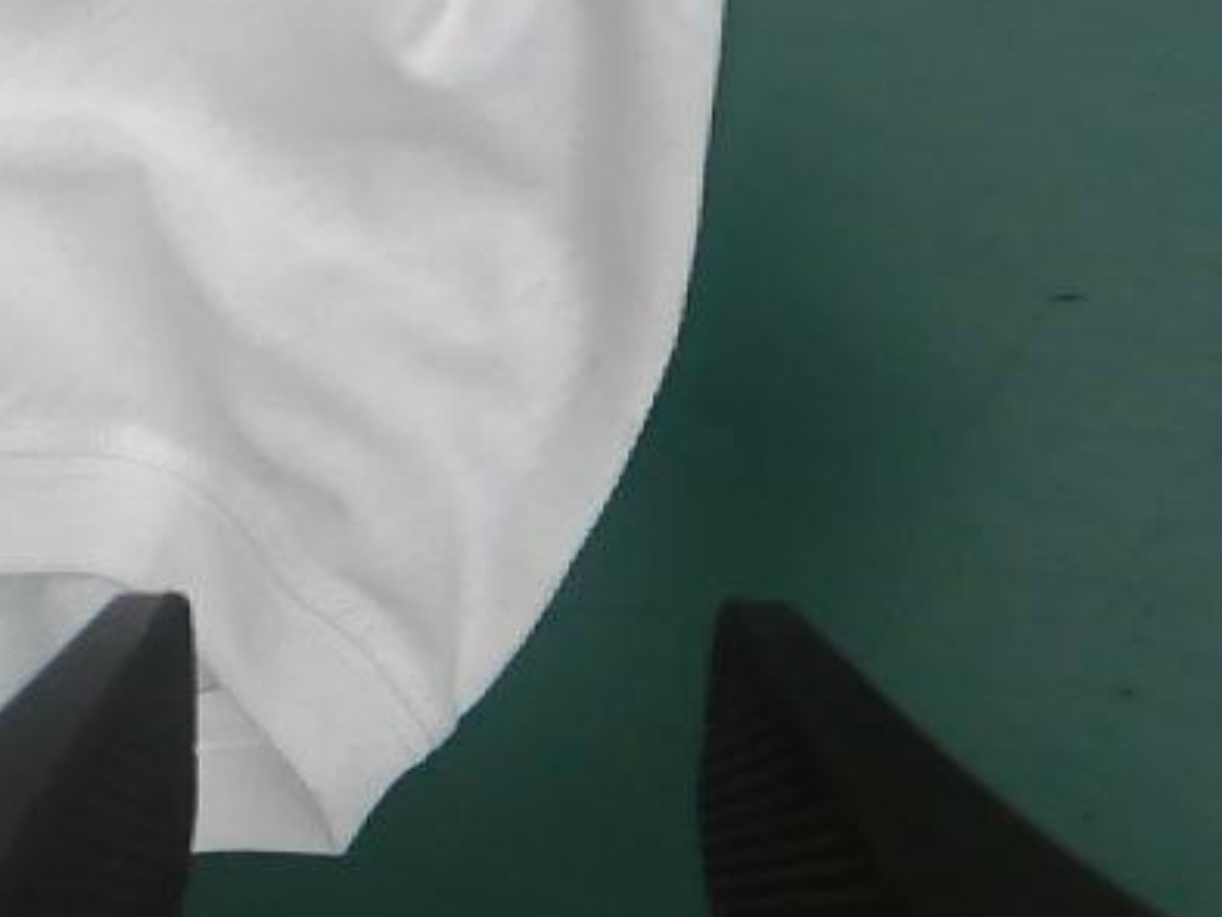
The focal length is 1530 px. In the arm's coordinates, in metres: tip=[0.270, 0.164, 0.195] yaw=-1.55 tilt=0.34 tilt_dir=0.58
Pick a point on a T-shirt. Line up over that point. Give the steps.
T-shirt: at (79, 104)
Where the gripper would land: (570, 468)
Error right in the image: about -0.077 m
Error up in the image: about 0.053 m
Image right, in the arm's axes = (cos(yaw), sin(yaw)) = (cos(-1.55), sin(-1.55)) = (0.021, -1.000)
Image up, in the arm's axes = (-sin(yaw), cos(yaw)) = (1.000, 0.021)
Move = error right * image right + error up * image up = -0.077 * (0.021, -1.000) + 0.053 * (1.000, 0.021) = (0.051, 0.078) m
Target = tip + move = (0.270, 0.164) + (0.051, 0.078) = (0.321, 0.242) m
Distance to move = sqrt(0.051^2 + 0.078^2) = 0.093 m
Lined up before the move (within 0.02 m)? 0.093 >= 0.02, so no
